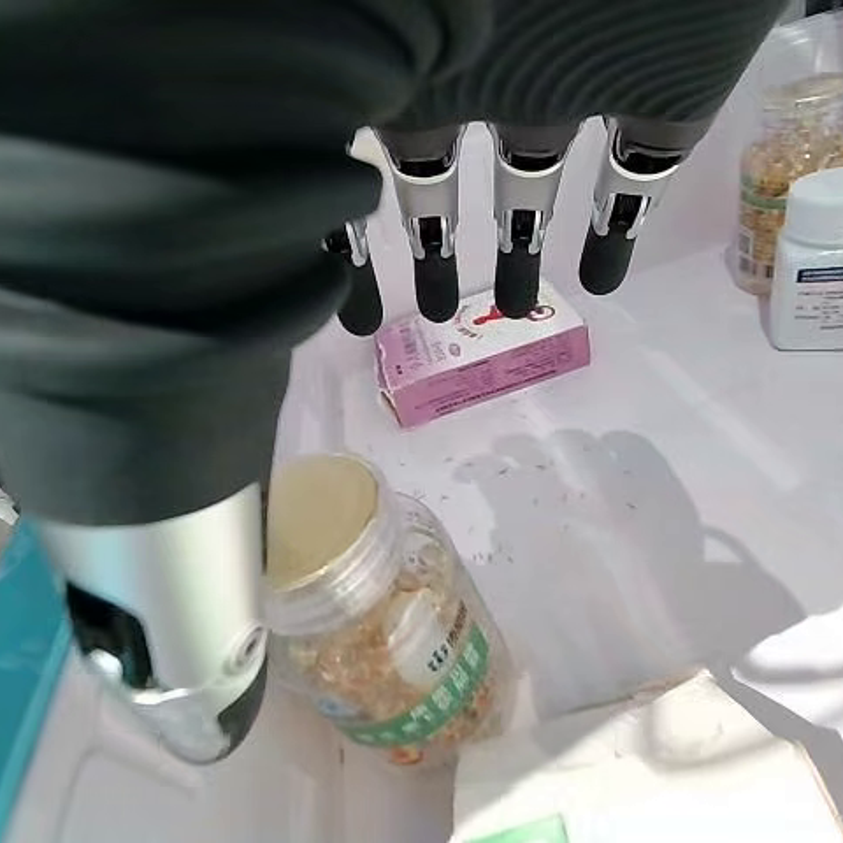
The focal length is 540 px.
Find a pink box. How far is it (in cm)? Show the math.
Position in the image: (482, 359)
Edges: (379, 382), (574, 312)
Span in pixels = √((574 − 379)² + (382 − 312)²) = 207 px
Real span ≈ 10.6 cm
Depth = focal length × real span / span in pixels = 540 × 10.6 / 207 = 27.7 cm
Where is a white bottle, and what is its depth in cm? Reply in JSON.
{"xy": [833, 259], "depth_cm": 22.3}
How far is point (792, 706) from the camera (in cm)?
14.8
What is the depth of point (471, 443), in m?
0.259
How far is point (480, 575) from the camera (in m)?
0.205
